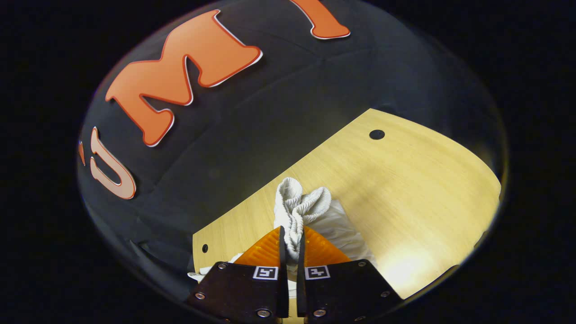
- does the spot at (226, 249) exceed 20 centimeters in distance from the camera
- yes
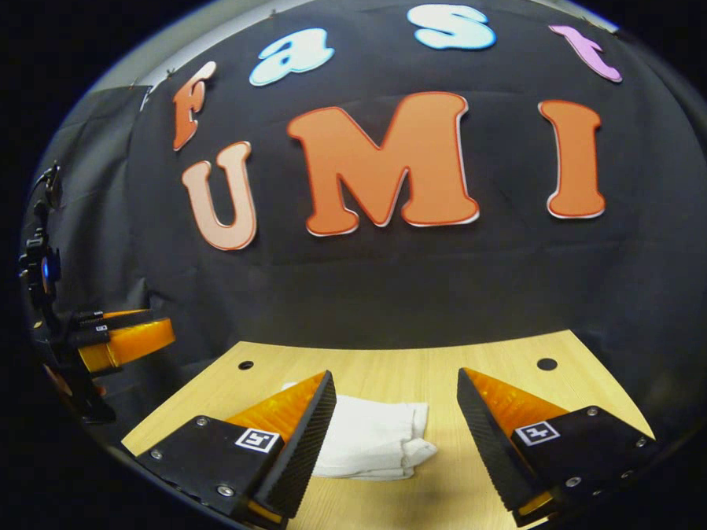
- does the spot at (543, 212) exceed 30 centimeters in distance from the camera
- yes
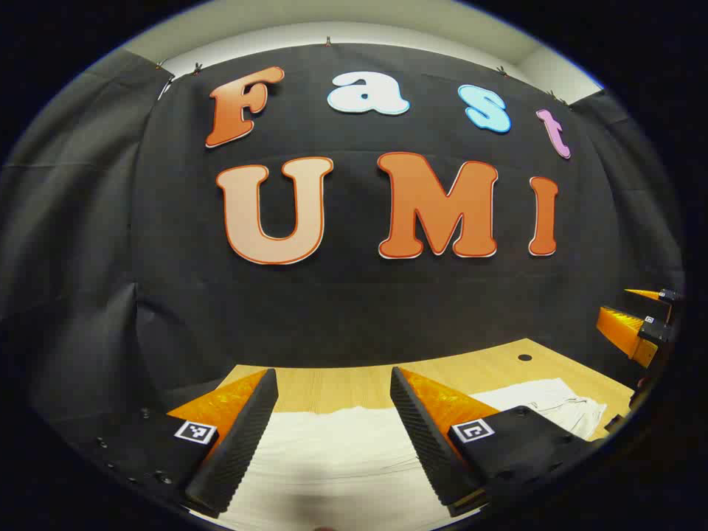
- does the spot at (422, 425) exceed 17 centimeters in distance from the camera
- no
